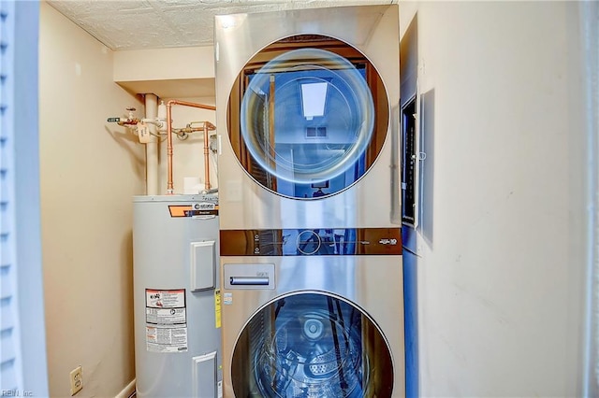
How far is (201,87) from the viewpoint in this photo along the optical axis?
5.81 feet

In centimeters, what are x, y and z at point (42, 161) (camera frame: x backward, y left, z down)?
(-120, 112, -16)

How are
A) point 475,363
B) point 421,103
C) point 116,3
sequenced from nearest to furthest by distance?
point 475,363, point 421,103, point 116,3

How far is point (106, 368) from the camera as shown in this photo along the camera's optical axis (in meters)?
1.52

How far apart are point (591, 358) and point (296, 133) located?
88 centimetres

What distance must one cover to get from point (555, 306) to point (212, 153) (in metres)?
1.82

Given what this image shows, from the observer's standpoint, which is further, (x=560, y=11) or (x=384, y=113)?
(x=384, y=113)

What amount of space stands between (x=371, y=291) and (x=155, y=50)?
5.79ft

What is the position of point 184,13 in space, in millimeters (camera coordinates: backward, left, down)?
(-1319, 546, -885)

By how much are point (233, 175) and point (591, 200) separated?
34.9 inches

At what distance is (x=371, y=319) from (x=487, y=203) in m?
0.57

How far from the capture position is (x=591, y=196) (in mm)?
367

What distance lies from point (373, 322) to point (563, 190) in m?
0.70

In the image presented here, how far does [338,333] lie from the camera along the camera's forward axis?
1013 millimetres

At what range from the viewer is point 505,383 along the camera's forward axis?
0.51m

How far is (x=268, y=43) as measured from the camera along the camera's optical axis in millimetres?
969

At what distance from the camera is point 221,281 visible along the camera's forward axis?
3.27ft

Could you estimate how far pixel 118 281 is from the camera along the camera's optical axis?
1.62 meters

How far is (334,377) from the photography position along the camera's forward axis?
102 cm

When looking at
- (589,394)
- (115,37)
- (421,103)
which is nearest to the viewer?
(589,394)

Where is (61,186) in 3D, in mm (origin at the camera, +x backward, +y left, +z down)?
(-1290, 1110, -59)

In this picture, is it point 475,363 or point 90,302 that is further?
point 90,302

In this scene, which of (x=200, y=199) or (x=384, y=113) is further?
(x=200, y=199)
